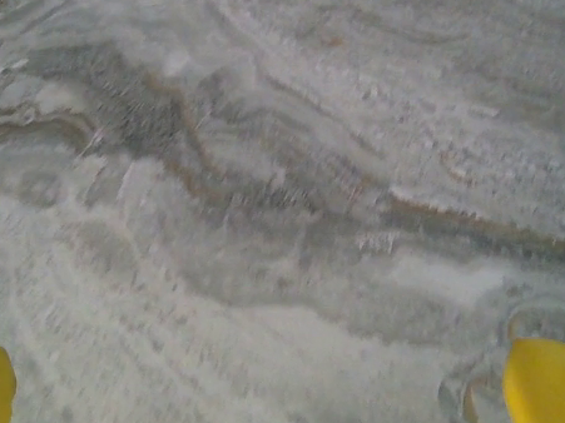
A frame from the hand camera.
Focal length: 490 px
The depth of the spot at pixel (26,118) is 19.6 centimeters.
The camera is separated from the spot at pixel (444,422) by 14.1 centimeters.
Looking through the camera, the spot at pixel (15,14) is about 22.4 centimeters away.
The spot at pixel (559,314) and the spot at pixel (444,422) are 4.8 centimeters apart.
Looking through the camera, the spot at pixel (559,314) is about 15.2 centimeters away.
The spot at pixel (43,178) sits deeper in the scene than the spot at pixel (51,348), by 2.8 centimeters.
